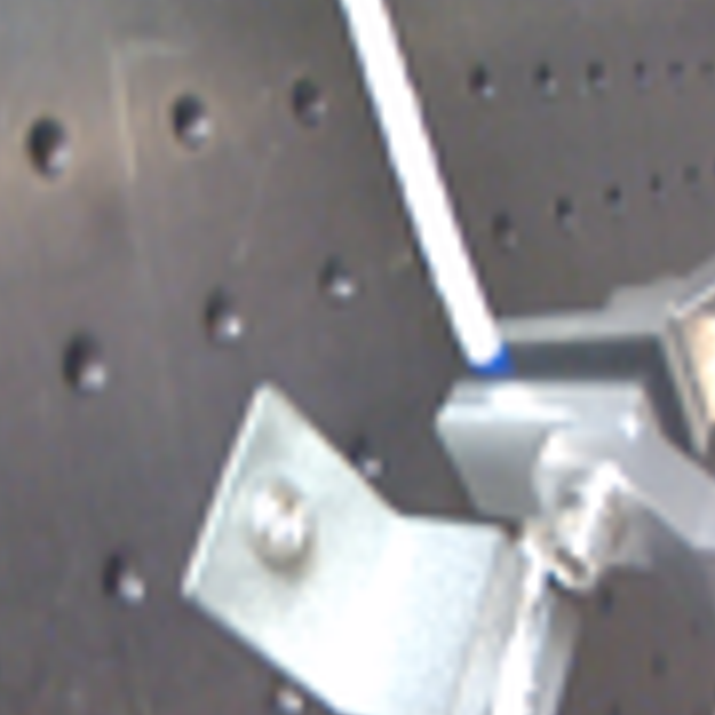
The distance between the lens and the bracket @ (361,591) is 15cm.
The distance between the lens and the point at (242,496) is 13cm.
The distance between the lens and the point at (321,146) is 15cm.
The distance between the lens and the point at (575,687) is 20cm.
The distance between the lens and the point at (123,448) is 12cm.
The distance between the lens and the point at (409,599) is 14cm.
